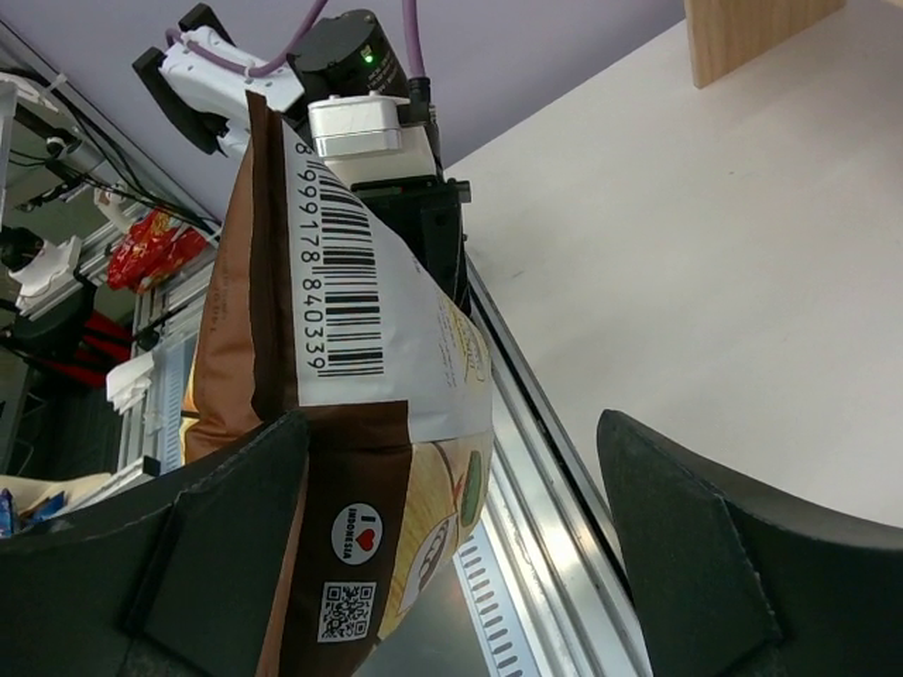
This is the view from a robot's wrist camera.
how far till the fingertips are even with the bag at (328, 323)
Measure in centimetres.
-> 1.7 cm.
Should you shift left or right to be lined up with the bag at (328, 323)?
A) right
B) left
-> B
